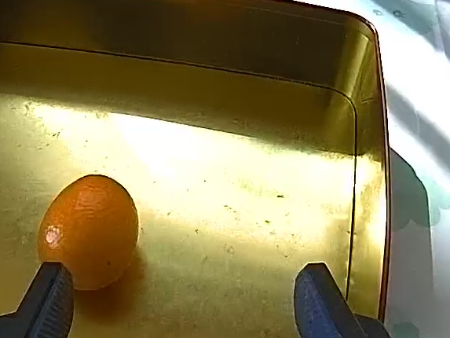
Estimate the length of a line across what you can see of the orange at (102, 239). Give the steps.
Physical size ≈ 3.4 cm
Endpoints: (53, 200), (131, 263)
Size in the image = √((131 − 53)² + (263 − 200)²) = 100 px
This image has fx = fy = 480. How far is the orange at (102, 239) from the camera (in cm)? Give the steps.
Depth = focal length × physical size ÷ size in the image = 480 × 3.4 ÷ 100 = 16.3 cm
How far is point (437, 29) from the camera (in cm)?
26.6
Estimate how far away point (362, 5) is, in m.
0.28
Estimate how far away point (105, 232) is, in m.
0.15
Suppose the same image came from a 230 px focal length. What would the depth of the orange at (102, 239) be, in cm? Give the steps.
Depth = focal length × physical size ÷ size in the image = 230 × 3.4 ÷ 100 = 7.8 cm
